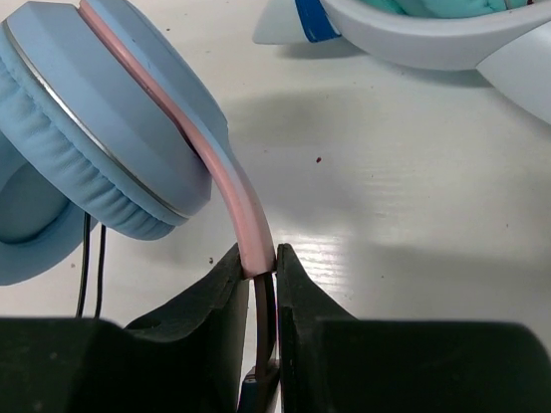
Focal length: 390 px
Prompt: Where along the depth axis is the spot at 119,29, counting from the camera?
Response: approximately 10.7 cm

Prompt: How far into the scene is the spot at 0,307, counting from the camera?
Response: approximately 31.8 cm

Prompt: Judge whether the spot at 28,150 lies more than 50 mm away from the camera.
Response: yes

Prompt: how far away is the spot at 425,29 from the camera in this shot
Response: approximately 15.6 cm

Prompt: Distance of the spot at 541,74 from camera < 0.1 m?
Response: no

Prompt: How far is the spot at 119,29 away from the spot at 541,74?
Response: approximately 15.0 cm

